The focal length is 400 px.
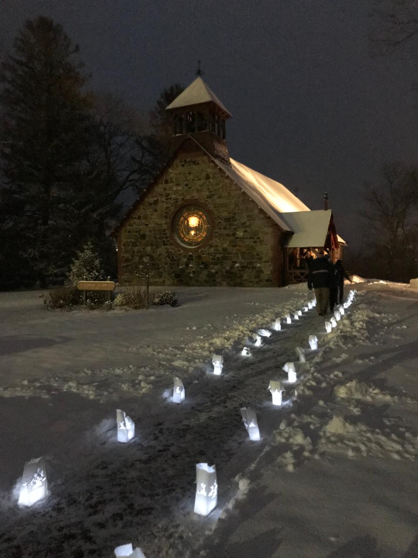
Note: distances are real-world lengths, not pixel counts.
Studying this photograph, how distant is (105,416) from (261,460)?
71.8 inches

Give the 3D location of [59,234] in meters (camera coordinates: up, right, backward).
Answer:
(2.89, -9.69, -25.77)

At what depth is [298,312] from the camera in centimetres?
1123

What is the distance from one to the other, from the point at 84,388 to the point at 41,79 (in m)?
27.1

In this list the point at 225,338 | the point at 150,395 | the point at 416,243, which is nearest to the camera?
the point at 150,395

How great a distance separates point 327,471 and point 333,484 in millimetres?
178

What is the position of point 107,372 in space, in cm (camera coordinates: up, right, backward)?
(-133, -144, -567)

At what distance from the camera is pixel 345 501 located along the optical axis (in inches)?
102

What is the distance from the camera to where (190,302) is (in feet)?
48.0

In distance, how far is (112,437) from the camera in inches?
154

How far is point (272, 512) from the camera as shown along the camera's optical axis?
2514mm

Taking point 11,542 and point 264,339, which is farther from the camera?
point 264,339

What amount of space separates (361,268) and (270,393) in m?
49.1

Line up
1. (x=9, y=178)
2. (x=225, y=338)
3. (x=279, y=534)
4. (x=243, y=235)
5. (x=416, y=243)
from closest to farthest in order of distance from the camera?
(x=279, y=534) < (x=225, y=338) < (x=243, y=235) < (x=9, y=178) < (x=416, y=243)

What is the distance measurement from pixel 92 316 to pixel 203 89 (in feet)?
55.9

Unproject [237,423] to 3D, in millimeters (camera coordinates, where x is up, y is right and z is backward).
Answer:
(-1523, 295, -4184)

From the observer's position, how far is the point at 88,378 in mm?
5383

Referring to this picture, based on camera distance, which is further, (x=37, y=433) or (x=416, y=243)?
(x=416, y=243)

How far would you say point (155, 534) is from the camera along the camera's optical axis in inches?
99.7

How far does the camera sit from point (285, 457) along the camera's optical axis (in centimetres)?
318

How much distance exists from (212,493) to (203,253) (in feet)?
60.6

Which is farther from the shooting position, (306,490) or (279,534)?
(306,490)

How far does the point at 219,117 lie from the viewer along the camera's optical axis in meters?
23.0
